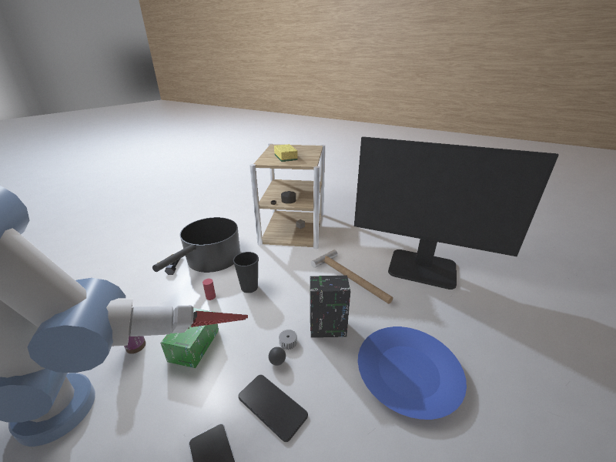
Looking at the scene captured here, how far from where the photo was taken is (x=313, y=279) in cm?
78.7

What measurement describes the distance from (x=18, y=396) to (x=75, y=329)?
0.744 ft

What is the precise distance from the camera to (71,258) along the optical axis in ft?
3.775

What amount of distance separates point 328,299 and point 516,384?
471 millimetres

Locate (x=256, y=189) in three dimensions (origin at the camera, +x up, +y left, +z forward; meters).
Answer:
(0.148, 0.187, 1.106)

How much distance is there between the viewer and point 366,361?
0.746 meters

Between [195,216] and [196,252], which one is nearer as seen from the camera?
[196,252]

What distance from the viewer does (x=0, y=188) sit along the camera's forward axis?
0.476 metres

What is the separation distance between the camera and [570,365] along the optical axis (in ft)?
2.466

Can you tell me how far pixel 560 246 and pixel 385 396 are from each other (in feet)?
3.399

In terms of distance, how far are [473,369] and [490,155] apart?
22.00 inches

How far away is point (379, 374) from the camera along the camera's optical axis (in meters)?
0.725

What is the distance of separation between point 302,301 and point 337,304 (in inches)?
8.00

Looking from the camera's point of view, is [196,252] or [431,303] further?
[196,252]

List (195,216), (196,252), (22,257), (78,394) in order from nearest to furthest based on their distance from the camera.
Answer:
(22,257)
(78,394)
(196,252)
(195,216)

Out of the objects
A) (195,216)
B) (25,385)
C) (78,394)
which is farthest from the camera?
(195,216)

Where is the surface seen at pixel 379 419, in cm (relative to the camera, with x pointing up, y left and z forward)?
(-39.3, -15.0, 64.2)

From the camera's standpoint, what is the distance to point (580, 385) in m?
0.706

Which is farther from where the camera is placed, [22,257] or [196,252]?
[196,252]

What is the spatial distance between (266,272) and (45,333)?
666mm

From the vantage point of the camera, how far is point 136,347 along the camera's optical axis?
0.780 metres

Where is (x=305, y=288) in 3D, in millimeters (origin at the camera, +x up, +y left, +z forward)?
(-187, 9, 1000)

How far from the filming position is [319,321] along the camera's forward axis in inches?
31.34
